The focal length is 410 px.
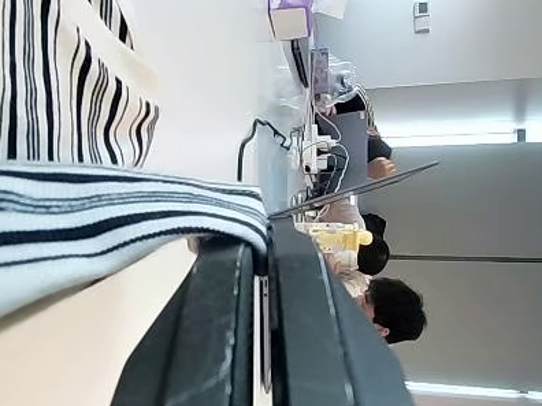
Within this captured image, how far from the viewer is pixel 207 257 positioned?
0.080 meters

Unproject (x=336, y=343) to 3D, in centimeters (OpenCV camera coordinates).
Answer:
(1.0, 2.1, 6.1)

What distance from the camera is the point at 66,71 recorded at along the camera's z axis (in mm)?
165

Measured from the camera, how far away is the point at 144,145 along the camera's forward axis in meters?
0.224

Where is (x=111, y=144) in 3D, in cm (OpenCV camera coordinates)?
(-7.5, -2.8, 19.5)

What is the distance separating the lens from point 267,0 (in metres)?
0.630

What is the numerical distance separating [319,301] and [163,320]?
25 millimetres

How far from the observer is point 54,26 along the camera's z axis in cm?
15.8

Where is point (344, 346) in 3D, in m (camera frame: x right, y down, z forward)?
(0.011, 0.021, 0.061)

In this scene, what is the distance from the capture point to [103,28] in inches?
7.44

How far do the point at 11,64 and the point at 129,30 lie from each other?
0.280 feet

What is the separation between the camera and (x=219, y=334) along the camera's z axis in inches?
2.50

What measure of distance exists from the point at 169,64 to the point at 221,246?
21.0cm

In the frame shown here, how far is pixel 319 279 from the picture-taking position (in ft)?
0.236

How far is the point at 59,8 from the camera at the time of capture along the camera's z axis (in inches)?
6.35

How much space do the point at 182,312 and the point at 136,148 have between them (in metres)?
0.163
